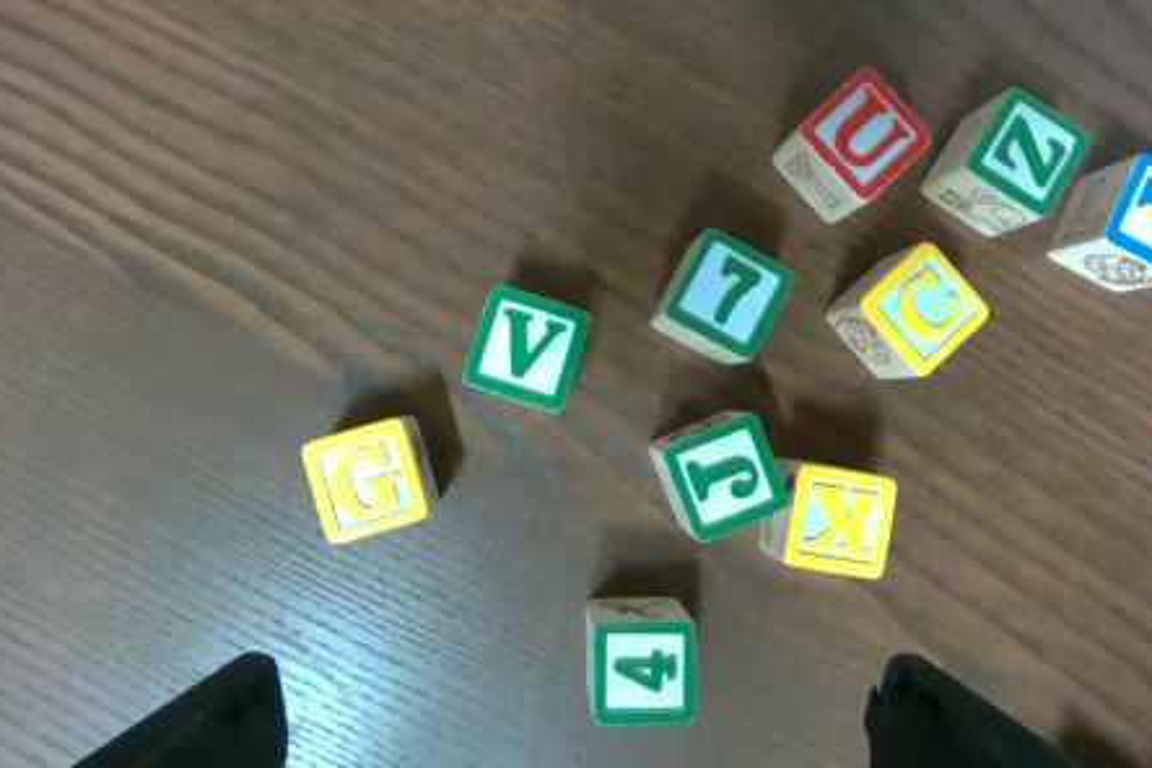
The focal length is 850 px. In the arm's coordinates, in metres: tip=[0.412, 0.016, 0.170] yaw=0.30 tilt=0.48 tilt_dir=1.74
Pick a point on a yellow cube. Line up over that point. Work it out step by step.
Yellow cube: pixel (367, 460)
Spot straight below the gripper: (528, 522)
Gap right in the image ≈ -0.047 m
Gap up in the image ≈ 0.021 m
Image right, in the arm's axes = (cos(yaw), sin(yaw)) = (cos(0.30), sin(0.30)) = (0.955, 0.296)
Image up, in the arm's axes = (-sin(yaw), cos(yaw)) = (-0.296, 0.955)
Move = gap right × image right + gap up × image up = -0.047 × (0.955, 0.296) + 0.021 × (-0.296, 0.955) = (-0.051, 0.006) m
Goal = tip + move = (0.412, 0.016) + (-0.051, 0.006) = (0.361, 0.022) m
Length of the move = √((-0.051)² + 0.006²) = 0.051 m
Already lined up (within 0.02 m)? 0.051 ≥ 0.02, so no
